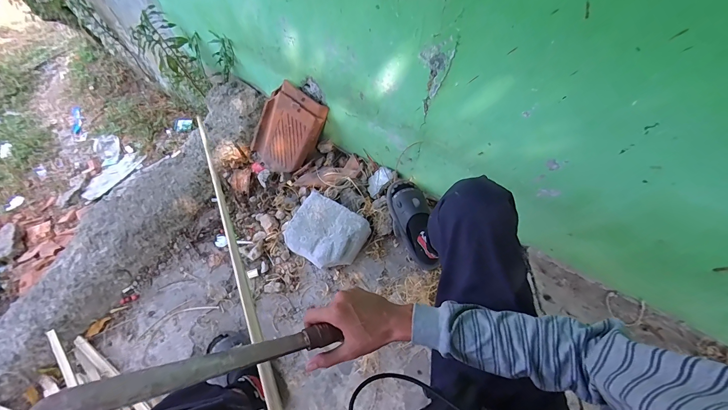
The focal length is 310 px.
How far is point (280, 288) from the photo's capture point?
3.288ft

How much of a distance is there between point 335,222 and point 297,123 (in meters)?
0.377

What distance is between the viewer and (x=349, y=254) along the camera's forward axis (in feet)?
3.273

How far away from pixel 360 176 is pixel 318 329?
0.764 metres

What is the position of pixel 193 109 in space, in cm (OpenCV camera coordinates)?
(-104.3, -58.3, 191.5)

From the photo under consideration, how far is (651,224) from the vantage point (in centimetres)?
66.1

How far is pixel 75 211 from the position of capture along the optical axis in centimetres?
168.7

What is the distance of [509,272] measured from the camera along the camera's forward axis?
461 mm

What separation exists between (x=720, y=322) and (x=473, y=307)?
2.427 ft

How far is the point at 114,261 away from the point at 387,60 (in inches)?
41.94

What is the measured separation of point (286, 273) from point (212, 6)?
912 millimetres

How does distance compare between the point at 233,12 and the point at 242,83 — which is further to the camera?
the point at 242,83

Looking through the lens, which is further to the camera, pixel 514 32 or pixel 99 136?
pixel 99 136

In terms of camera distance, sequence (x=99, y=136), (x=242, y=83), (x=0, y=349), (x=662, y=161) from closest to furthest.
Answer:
(x=662, y=161) < (x=0, y=349) < (x=242, y=83) < (x=99, y=136)

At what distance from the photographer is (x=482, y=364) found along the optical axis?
17.14 inches

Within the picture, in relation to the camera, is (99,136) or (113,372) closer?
(113,372)

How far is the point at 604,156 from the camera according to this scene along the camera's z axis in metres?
0.613

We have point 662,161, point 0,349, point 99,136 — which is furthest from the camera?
point 99,136

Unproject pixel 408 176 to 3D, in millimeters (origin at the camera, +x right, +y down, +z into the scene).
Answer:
(155, -100, 1077)

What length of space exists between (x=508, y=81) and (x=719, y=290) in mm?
648

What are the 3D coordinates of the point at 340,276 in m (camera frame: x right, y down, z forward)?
(-0.075, 0.232, 1.011)

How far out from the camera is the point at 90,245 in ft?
3.399

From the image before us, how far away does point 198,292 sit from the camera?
1025mm
